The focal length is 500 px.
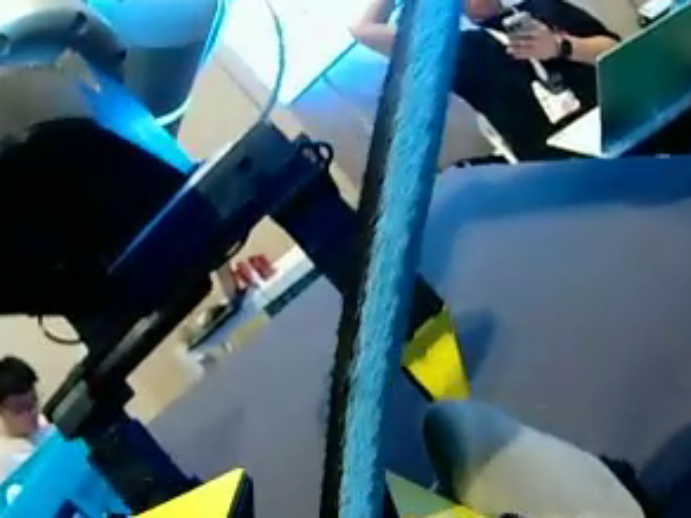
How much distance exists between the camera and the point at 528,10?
4.175 ft

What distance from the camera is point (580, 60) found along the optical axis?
1.16 meters

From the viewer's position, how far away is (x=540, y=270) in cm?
38.9

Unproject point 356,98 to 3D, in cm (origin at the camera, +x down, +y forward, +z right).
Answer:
(-67.5, 202.8, 5.0)

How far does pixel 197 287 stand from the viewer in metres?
0.16

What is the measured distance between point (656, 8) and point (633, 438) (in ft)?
7.96

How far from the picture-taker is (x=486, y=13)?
1288 millimetres

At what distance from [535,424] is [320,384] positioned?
0.29m

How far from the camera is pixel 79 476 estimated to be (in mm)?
444

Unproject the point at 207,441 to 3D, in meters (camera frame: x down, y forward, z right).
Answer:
(0.236, 0.601, -0.178)

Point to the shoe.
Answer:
(557, 509)

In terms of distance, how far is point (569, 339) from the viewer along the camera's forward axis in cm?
28.9

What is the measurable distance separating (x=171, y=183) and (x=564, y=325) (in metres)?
0.26

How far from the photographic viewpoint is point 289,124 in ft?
7.06

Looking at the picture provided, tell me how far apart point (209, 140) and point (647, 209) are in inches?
82.86

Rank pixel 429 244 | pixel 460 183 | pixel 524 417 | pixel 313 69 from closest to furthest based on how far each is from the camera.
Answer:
pixel 524 417, pixel 429 244, pixel 460 183, pixel 313 69

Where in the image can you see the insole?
(382, 320)

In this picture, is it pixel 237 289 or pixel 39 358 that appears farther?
pixel 39 358

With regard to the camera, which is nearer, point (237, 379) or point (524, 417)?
point (524, 417)
